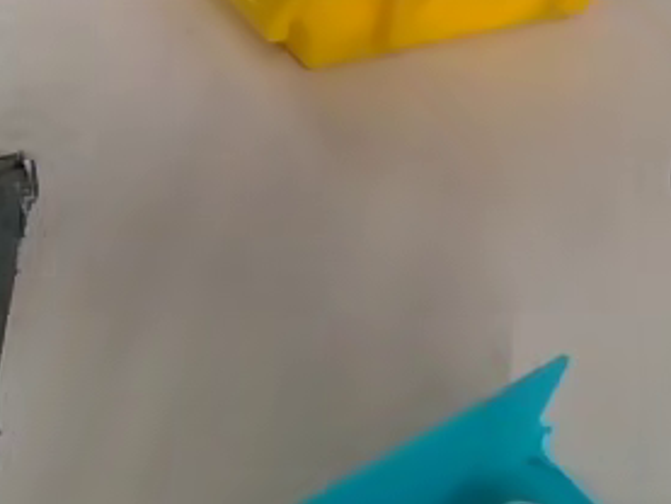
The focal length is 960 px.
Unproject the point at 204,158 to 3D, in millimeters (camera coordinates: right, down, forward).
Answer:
(-44, -31, 316)

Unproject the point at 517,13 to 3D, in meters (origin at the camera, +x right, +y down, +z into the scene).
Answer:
(0.077, -0.101, 0.398)

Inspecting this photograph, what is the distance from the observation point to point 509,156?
0.335m

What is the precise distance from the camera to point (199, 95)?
34.4 cm

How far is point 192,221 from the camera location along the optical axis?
0.956ft

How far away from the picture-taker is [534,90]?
36.9 centimetres

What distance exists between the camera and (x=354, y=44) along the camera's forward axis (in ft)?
1.183

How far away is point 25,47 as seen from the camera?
0.354 m

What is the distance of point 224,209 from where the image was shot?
0.297 meters

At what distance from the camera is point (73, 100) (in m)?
0.333

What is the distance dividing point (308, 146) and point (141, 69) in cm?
7.7

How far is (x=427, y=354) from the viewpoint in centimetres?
26.0

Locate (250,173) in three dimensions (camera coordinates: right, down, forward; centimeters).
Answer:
(-2.8, -2.6, 31.3)

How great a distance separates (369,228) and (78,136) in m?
0.103

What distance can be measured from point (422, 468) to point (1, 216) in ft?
0.408

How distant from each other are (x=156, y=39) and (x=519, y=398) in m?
0.229
